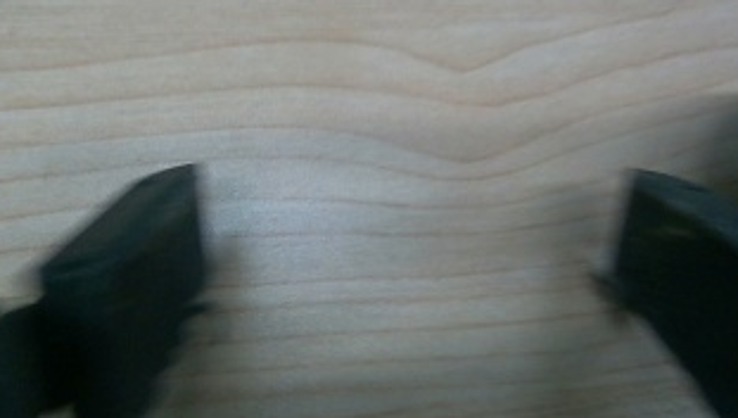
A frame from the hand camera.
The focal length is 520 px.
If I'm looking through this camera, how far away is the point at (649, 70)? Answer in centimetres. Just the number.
12.4
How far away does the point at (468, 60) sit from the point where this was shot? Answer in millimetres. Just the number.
124
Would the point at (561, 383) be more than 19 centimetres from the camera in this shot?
no
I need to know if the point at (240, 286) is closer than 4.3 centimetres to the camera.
no
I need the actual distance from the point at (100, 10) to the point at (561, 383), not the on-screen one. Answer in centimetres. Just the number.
13.6
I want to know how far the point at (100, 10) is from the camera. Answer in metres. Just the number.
0.128
